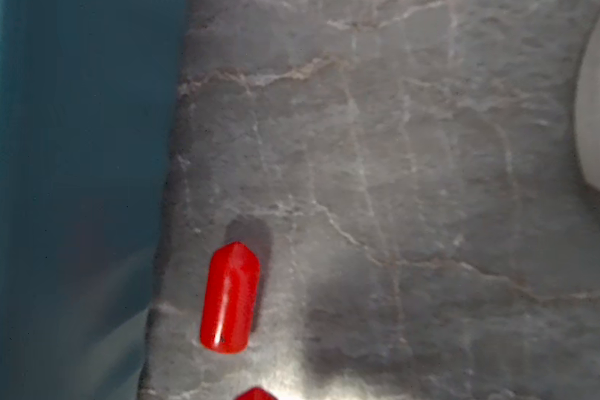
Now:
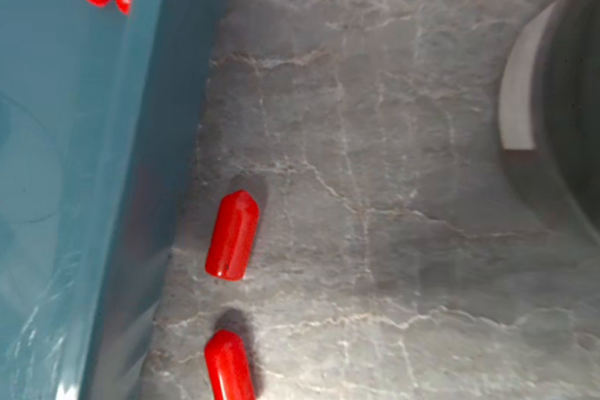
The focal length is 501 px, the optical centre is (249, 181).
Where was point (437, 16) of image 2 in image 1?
out of view
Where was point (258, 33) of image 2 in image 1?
[246, 42]
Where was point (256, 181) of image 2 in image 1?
[257, 226]
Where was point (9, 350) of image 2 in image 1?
out of view
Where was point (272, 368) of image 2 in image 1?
out of view
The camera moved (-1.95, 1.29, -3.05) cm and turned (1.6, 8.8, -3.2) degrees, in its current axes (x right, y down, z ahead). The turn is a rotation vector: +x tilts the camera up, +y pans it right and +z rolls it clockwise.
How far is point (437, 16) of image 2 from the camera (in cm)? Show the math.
Match in image 1: out of view, so can't triangulate
Depth by eye ≈ 13.4 cm
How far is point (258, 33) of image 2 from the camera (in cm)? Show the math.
Match in image 1: (246, 42)
Lens distortion: small, but non-square pixels can throw off triangulation
Depth by eye ≈ 14.5 cm
